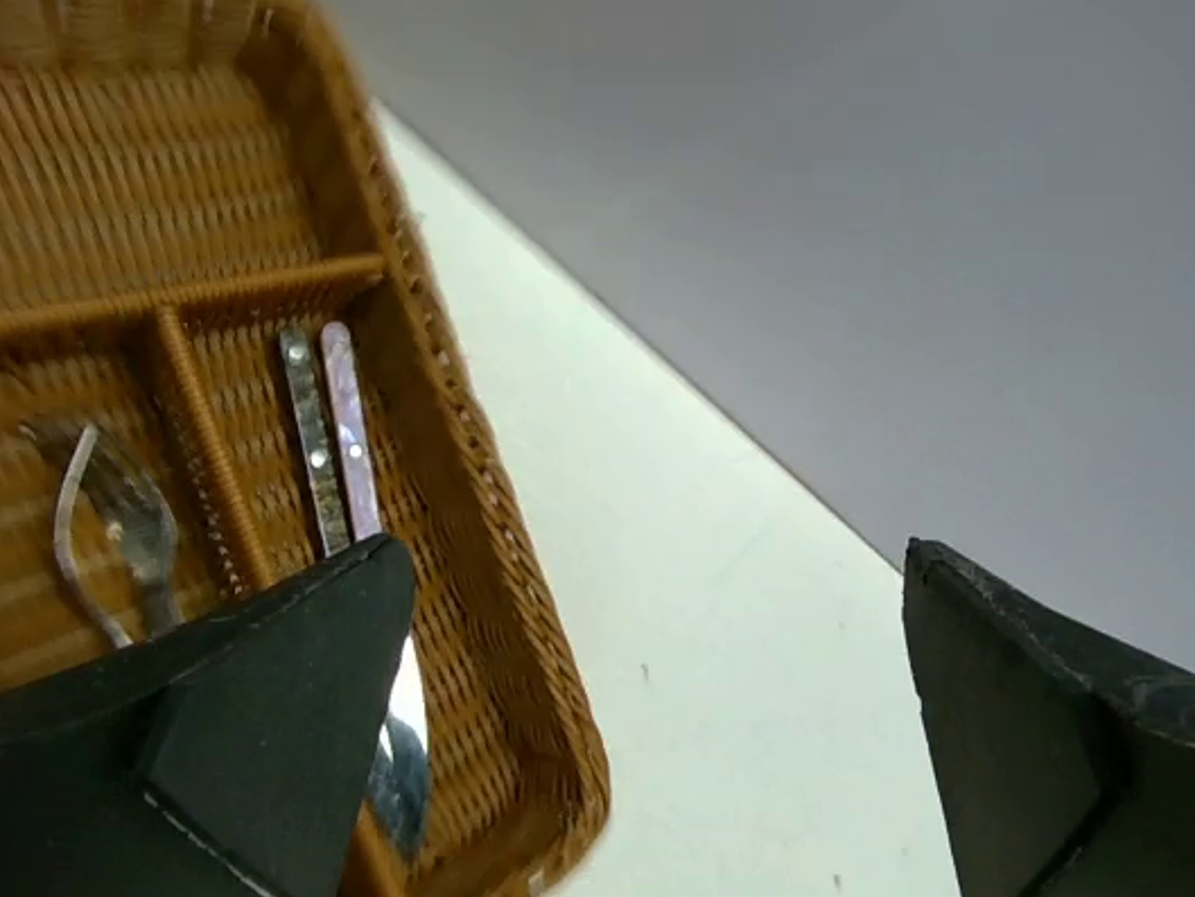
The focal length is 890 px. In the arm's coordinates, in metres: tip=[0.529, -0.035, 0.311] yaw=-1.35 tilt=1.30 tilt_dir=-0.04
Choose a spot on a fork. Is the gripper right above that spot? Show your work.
Fork: pixel (123, 493)
Where the gripper would land: (196, 663)
Error right in the image ≈ -0.038 m
Error up in the image ≈ 0.060 m
Image right, in the arm's axes = (cos(yaw), sin(yaw)) = (cos(-1.35), sin(-1.35)) = (0.219, -0.976)
Image up, in the arm's axes = (-sin(yaw), cos(yaw)) = (0.976, 0.219)
Move = error right · image right + error up · image up = -0.038 · (0.219, -0.976) + 0.060 · (0.976, 0.219) = (0.050, 0.050) m
Target = tip + move = (0.529, -0.035) + (0.050, 0.050) = (0.579, 0.015) m
Distance to move = √(0.050² + 0.050²) = 0.071 m
Lined up (within 0.02 m)? 0.071 ≥ 0.02, so no
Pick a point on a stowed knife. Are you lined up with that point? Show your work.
Stowed knife: pixel (398, 787)
Where the gripper would land: (196, 663)
Error right in the image ≈ 0.084 m
Error up in the image ≈ -0.046 m
Image right, in the arm's axes = (cos(yaw), sin(yaw)) = (cos(-1.35), sin(-1.35)) = (0.219, -0.976)
Image up, in the arm's axes = (-sin(yaw), cos(yaw)) = (0.976, 0.219)
Move = error right · image right + error up · image up = 0.084 · (0.219, -0.976) + (-0.046) · (0.976, 0.219) = (-0.026, -0.092) m
Target = tip + move = (0.529, -0.035) + (-0.026, -0.092) = (0.503, -0.127) m
Distance to move = √((-0.026)² + (-0.092)²) = 0.096 m
Lined up (within 0.02 m)? 0.096 ≥ 0.02, so no
